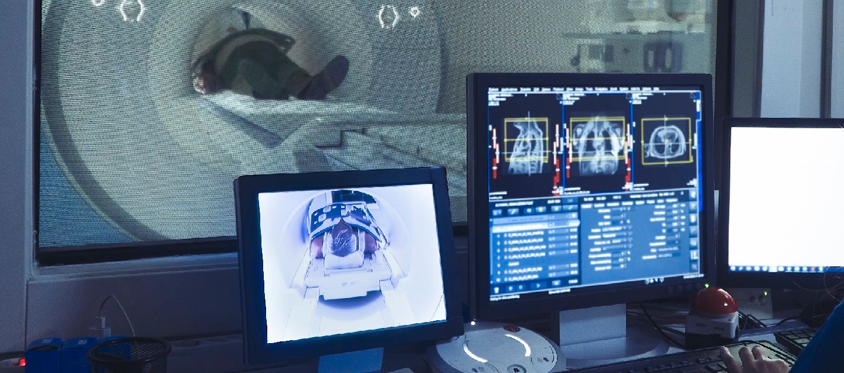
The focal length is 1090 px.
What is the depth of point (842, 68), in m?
2.026
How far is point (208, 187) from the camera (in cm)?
168.8
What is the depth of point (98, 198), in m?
1.633
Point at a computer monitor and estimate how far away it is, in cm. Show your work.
Position in the image: (586, 190)
Opposite edges: (470, 253), (711, 122)
Size in the image = sqrt((711 - 470)**2 + (253 - 122)**2) = 274 px
Actual size ~ 41.0 cm
Distance from the camera = focal length * actual size / size in the image = 1090 * 41.0 / 274 = 163.1 cm
